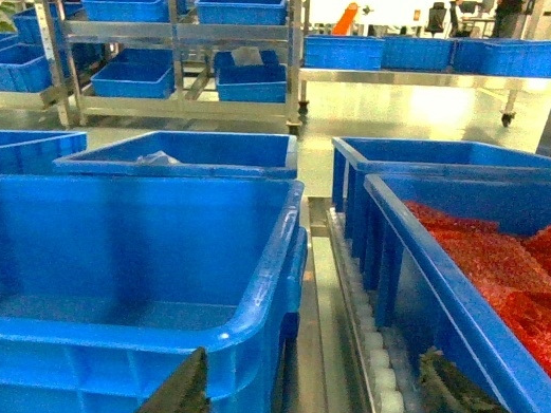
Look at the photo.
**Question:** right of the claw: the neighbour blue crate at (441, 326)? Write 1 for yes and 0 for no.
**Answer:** 1

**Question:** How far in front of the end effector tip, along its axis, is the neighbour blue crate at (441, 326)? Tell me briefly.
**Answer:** Looks like 6 in.

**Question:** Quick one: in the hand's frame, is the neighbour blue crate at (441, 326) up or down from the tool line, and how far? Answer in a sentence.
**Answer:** It's 4 in down in the gripper's frame.

